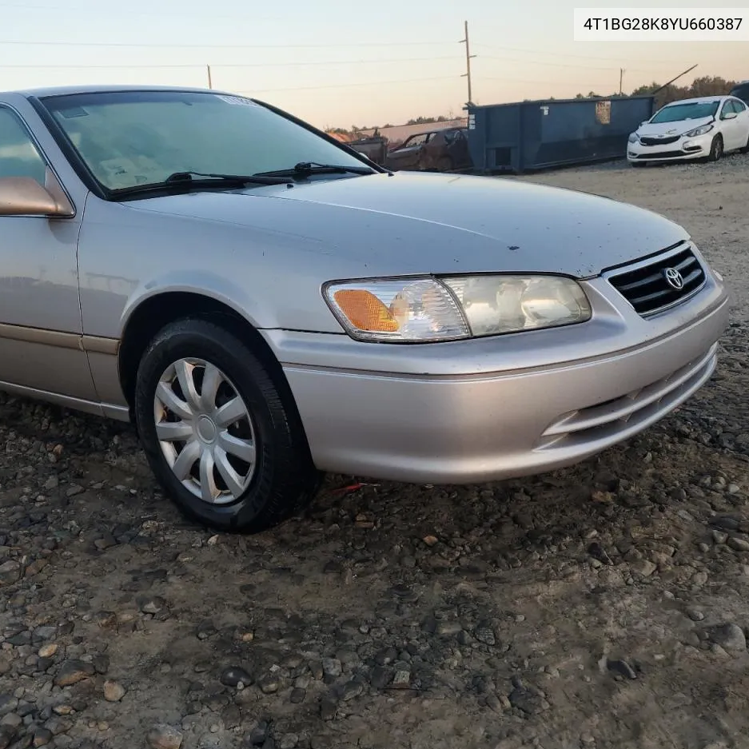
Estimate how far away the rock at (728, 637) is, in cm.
207.6
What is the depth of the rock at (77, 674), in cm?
217.4
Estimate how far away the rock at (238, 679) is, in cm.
210.7
